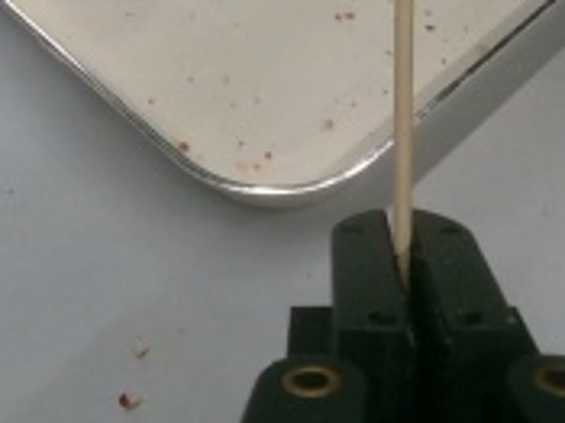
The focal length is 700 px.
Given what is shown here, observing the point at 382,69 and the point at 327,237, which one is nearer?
the point at 327,237

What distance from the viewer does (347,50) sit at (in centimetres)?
18.8

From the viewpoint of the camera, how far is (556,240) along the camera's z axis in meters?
0.161

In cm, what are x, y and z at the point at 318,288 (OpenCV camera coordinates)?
(0.8, 1.7, 15.7)

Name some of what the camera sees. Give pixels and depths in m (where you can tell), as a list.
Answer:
- thin wooden skewer (401, 37)
- tray (489, 17): 0.194 m

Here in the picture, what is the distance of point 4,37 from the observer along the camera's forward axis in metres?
0.197

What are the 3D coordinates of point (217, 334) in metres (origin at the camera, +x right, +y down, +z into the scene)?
(-0.014, 0.027, 0.152)

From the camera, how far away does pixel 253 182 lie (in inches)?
6.62

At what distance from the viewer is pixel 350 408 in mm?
66

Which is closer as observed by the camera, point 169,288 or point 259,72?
point 169,288

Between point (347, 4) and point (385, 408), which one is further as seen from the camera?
point (347, 4)

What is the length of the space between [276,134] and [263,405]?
0.376ft

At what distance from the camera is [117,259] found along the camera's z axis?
0.161 meters

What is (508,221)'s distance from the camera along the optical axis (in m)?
0.164

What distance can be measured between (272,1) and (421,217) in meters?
0.119

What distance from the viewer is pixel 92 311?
155 mm
